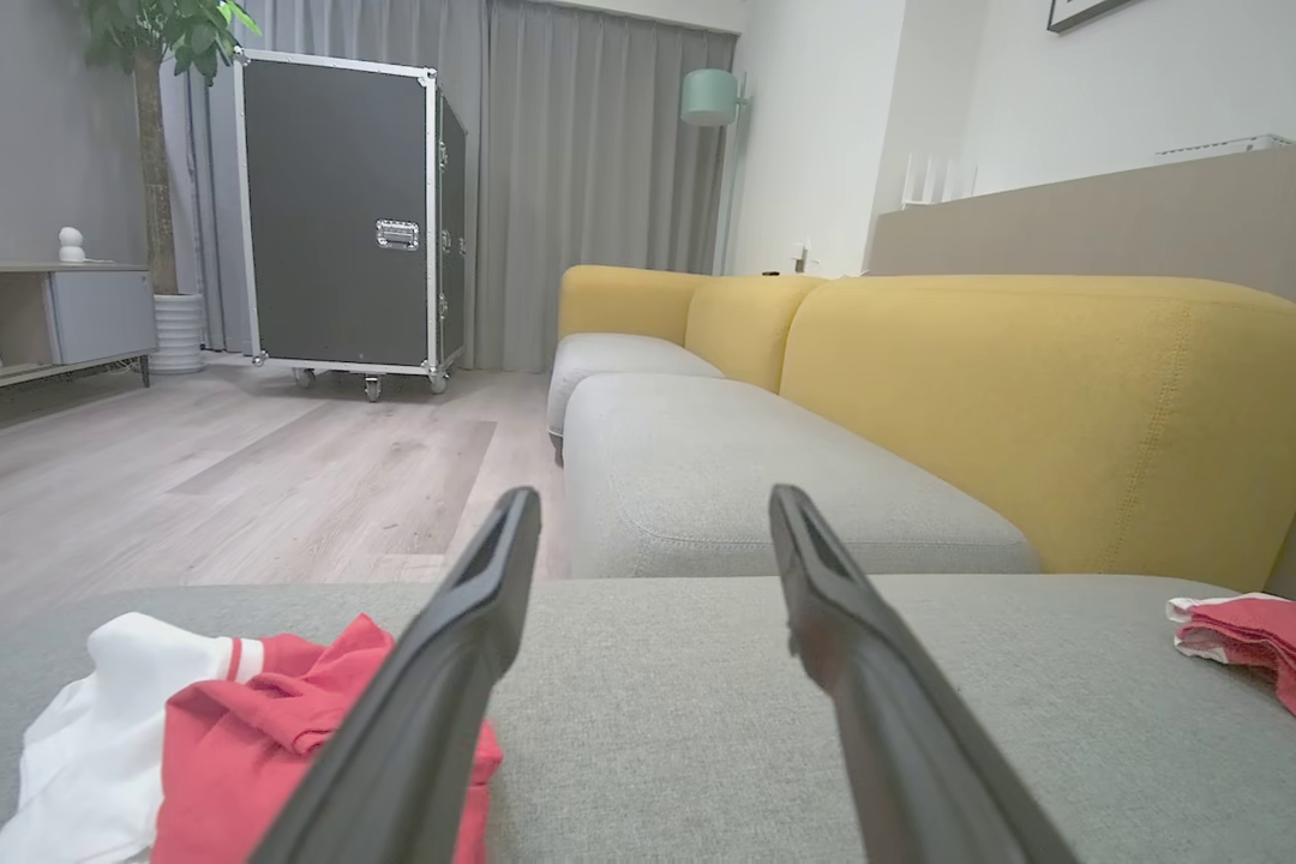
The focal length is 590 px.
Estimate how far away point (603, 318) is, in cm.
279.8
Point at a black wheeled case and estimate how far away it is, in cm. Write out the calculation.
Pixel: (343, 216)
Edge pixels: (351, 60), (351, 372)
Size in pixels = 372 - 60 = 312 px
Actual size: about 116.2 cm
Distance = focal length * actual size / size in pixels = 590 * 116.2 / 312 = 219.7 cm
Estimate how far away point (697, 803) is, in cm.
25.1
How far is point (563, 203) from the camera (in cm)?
339.3
